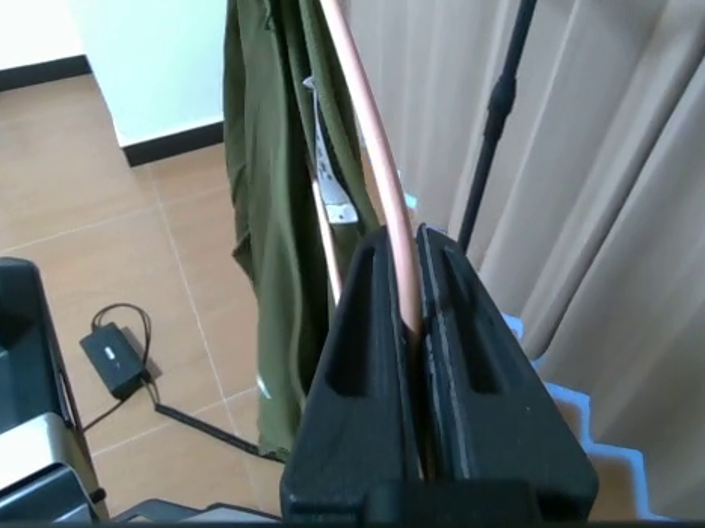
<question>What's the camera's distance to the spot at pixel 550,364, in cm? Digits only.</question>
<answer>119.7</answer>
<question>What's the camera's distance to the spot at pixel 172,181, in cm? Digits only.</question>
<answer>176.9</answer>
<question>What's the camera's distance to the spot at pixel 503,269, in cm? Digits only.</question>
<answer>118.3</answer>
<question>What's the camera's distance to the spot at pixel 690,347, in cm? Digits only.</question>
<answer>82.0</answer>
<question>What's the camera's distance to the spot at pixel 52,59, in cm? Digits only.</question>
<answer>227.4</answer>
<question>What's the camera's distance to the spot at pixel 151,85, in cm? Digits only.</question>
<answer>176.6</answer>
